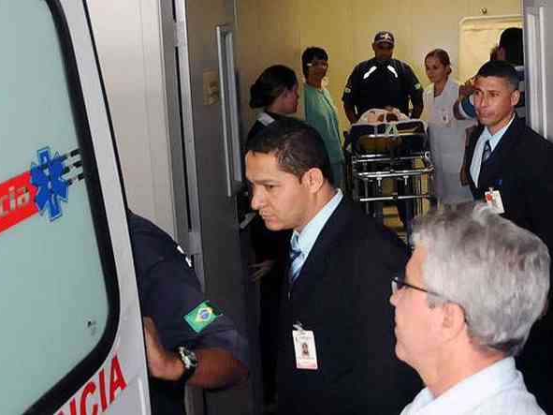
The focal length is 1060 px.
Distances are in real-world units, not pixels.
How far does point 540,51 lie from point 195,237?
182 cm

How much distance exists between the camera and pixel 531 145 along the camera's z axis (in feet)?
14.8

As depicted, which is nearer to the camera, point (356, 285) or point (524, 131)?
point (356, 285)

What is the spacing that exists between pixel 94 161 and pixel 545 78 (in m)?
3.26

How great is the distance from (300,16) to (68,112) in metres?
12.4

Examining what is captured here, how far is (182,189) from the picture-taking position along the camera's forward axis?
3821mm

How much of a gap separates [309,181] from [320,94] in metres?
6.55

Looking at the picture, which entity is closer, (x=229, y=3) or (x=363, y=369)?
(x=363, y=369)

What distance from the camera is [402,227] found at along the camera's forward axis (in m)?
10.7

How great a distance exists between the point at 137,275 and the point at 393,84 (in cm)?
998

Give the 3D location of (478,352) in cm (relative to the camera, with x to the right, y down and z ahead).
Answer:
(38, 27, 197)

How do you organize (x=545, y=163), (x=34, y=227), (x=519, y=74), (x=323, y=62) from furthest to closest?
1. (x=323, y=62)
2. (x=519, y=74)
3. (x=545, y=163)
4. (x=34, y=227)

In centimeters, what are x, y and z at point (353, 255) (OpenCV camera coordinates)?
(22, 14, 302)

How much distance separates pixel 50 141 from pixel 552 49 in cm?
324

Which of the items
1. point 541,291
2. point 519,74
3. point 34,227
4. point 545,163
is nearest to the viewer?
point 34,227

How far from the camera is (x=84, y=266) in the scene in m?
1.74

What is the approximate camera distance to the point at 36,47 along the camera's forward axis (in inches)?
64.5

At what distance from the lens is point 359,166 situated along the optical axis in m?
9.37

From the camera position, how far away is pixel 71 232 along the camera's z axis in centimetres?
169

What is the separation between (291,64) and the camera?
11.3 meters

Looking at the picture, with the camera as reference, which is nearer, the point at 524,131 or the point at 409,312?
the point at 409,312

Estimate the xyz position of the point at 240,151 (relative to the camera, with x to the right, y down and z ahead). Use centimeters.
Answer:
(-18, -27, 515)

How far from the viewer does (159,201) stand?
3.69m
